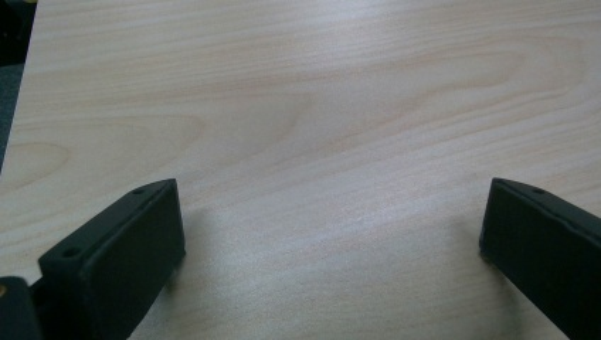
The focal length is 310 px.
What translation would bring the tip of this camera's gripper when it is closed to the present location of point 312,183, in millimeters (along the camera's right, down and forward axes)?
(-6, -3, -7)

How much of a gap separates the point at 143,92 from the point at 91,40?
0.043 m

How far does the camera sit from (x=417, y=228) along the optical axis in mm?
99

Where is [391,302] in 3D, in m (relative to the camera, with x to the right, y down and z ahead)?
(0.027, 0.039, 0.089)

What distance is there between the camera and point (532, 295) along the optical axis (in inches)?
2.74

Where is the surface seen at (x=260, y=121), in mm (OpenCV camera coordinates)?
(-16, -19, 118)

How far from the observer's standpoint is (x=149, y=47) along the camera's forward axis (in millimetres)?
136

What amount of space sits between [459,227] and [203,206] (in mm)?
85

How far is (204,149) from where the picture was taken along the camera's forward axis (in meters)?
0.113

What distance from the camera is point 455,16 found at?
145mm

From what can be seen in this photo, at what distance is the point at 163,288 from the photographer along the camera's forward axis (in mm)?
91

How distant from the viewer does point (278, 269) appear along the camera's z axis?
0.094 m

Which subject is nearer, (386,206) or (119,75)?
(386,206)

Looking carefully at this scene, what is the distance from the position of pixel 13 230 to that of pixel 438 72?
16.6cm

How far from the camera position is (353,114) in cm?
12.0

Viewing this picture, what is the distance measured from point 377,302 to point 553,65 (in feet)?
0.415

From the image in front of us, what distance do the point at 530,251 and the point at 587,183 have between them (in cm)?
6.2

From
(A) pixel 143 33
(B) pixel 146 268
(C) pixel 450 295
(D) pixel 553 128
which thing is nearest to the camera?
(B) pixel 146 268

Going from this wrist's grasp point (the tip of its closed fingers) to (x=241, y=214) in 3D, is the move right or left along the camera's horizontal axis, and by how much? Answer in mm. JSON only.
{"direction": "left", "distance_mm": 29}

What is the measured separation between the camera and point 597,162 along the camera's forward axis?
0.361 feet

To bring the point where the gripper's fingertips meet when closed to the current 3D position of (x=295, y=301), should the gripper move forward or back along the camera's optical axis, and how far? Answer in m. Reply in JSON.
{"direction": "back", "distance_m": 0.024}

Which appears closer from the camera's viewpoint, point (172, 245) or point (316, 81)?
point (172, 245)

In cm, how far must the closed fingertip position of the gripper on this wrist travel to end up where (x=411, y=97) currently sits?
5.2

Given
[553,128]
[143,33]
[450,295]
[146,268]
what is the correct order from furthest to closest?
[143,33]
[553,128]
[450,295]
[146,268]

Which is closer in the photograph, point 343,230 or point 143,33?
point 343,230

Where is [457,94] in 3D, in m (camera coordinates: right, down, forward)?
(0.063, -0.031, 0.124)

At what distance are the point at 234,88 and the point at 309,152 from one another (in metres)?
0.043
